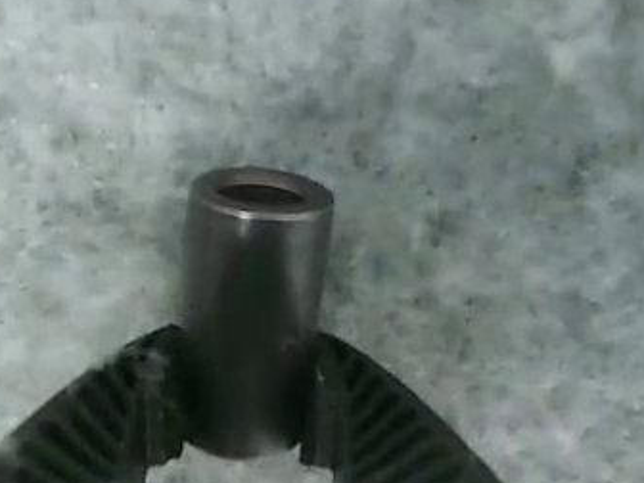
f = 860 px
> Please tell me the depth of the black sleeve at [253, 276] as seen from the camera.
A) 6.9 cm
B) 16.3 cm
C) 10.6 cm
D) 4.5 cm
C) 10.6 cm
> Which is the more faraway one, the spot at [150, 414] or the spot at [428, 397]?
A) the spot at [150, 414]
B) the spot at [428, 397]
B) the spot at [428, 397]
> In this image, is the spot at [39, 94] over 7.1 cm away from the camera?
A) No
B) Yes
B) Yes
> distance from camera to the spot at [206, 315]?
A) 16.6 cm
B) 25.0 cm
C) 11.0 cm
C) 11.0 cm
